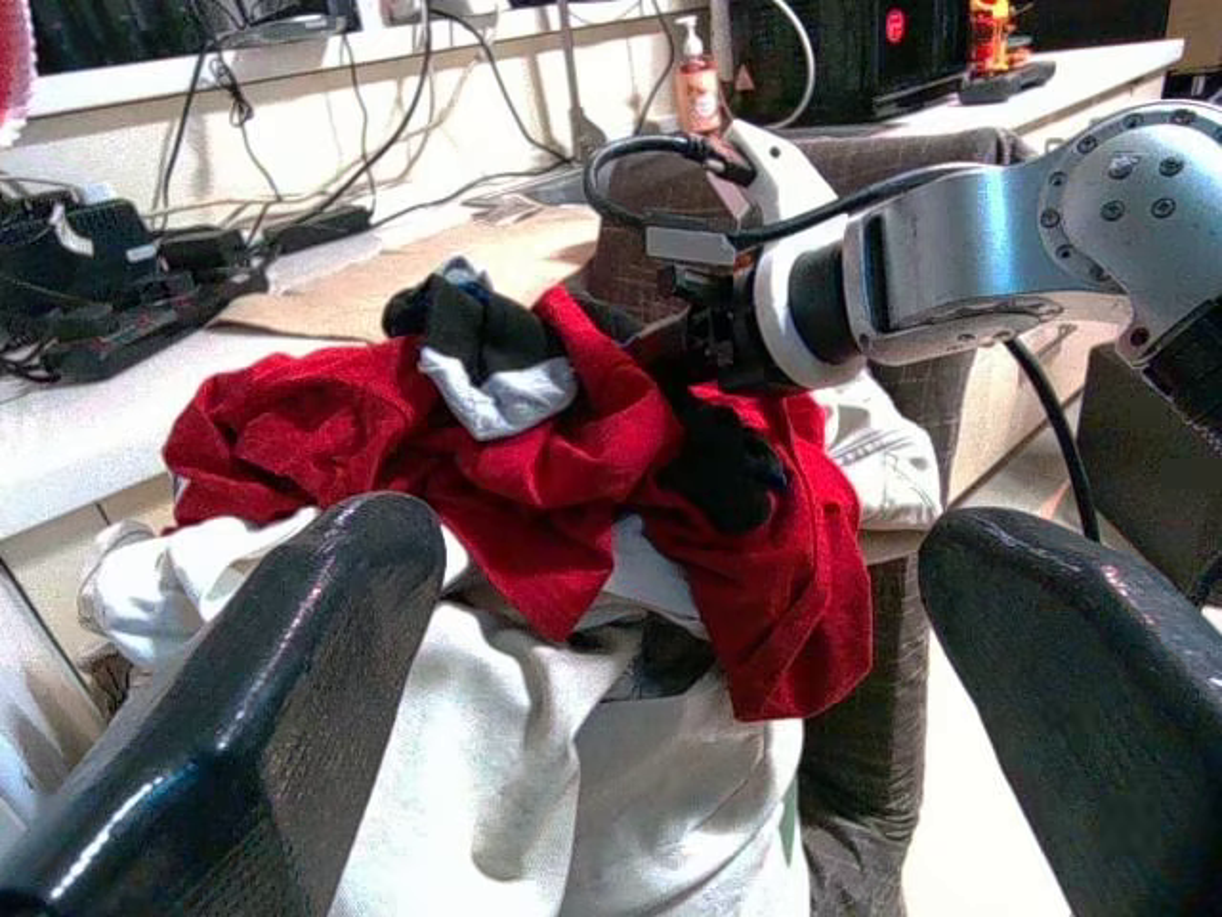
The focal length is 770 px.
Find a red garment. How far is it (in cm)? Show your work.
Position in the image: (281, 434)
Edge pixels: (255, 365), (868, 579)
Span in the image = sqrt((868 - 255)**2 + (579 - 365)**2) = 649 px
Real span ~ 29.9 cm
Depth = focal length * real span / span in the image = 770 * 29.9 / 649 = 35.5 cm
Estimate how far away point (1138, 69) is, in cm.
120.6
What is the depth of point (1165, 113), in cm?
21.3
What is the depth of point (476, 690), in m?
0.291
